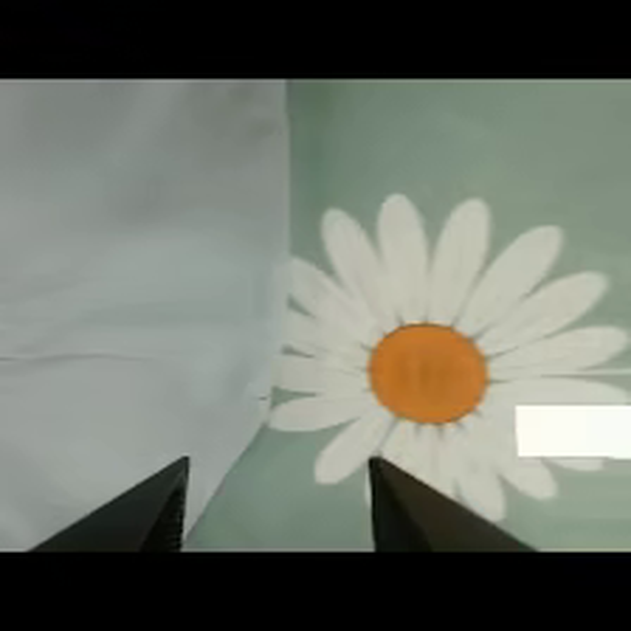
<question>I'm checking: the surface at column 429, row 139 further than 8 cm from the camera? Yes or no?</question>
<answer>yes</answer>
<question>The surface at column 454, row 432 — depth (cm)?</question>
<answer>21.8</answer>
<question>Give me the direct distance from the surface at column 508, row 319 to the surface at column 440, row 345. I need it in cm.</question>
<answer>2.2</answer>
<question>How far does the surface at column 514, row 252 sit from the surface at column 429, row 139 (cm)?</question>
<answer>4.1</answer>
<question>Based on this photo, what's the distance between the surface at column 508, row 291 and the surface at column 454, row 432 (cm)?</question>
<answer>5.2</answer>
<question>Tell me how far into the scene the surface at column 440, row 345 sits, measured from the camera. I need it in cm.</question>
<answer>20.6</answer>
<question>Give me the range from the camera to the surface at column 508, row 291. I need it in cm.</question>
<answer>19.4</answer>
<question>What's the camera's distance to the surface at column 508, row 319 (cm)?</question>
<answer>19.7</answer>
